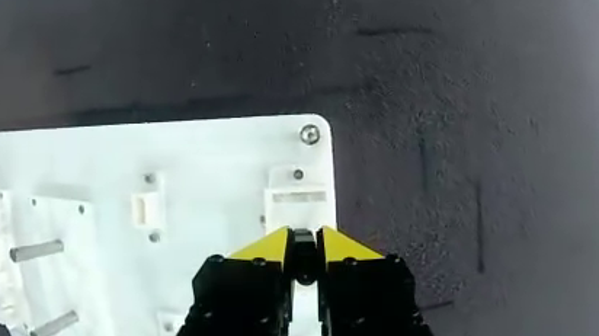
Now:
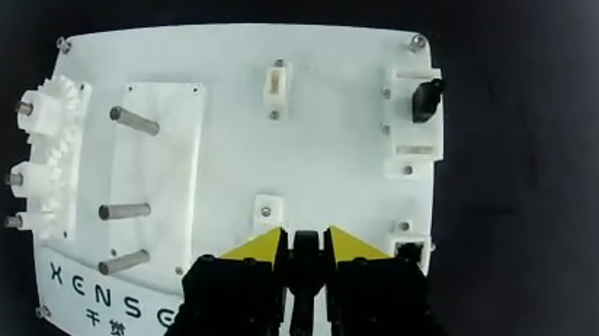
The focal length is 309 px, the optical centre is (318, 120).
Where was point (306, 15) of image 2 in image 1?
[180, 102]
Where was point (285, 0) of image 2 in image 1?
[158, 84]
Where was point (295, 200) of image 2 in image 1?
hidden
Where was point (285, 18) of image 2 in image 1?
[159, 109]
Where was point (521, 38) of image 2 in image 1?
[472, 85]
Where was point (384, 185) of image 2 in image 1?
hidden
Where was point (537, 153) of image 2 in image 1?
[488, 237]
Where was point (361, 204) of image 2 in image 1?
hidden
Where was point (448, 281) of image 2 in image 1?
out of view
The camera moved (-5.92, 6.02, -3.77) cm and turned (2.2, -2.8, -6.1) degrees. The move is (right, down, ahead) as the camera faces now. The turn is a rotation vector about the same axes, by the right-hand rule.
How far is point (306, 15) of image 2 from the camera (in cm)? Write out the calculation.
Same point in image 1: (180, 102)
Lens distortion: too large to triangulate
Depth ≈ 20.1 cm
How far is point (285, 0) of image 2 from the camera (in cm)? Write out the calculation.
Same point in image 1: (158, 84)
Lens distortion: too large to triangulate
Depth ≈ 20.4 cm
